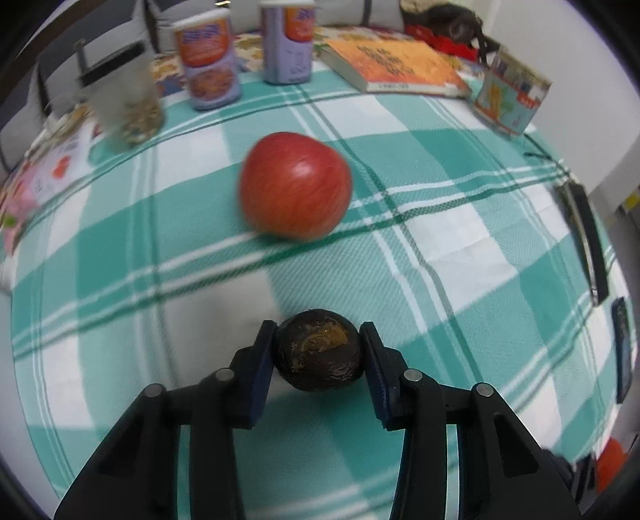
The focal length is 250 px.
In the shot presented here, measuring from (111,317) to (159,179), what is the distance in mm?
126

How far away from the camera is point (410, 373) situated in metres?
0.077

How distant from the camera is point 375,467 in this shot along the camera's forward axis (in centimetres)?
10.5

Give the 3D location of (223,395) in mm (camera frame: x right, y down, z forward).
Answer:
(-30, 42, 67)

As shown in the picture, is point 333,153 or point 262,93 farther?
point 262,93

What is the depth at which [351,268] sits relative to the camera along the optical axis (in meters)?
0.154

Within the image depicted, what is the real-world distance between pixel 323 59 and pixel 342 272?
0.348 m

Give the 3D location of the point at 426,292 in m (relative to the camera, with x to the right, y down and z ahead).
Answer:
(0.071, 0.018, 0.149)

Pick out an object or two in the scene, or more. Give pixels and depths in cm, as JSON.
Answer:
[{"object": "checked bed", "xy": [440, 248], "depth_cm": 16.2}, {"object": "small dark-brown wrinkly fruit", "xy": [319, 351], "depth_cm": 9.8}, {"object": "shiny red apple", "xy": [295, 185], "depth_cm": 11.4}]

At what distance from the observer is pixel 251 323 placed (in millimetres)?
137

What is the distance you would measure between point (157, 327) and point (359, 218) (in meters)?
0.155

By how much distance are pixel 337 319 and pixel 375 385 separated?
0.035 meters

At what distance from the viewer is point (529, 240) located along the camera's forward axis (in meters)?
0.170

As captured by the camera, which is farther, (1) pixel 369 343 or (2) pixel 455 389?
(1) pixel 369 343

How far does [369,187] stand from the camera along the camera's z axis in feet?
0.593

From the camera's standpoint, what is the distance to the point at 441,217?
0.173 metres

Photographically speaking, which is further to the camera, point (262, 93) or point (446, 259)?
point (262, 93)

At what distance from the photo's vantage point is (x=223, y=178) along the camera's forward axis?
180mm
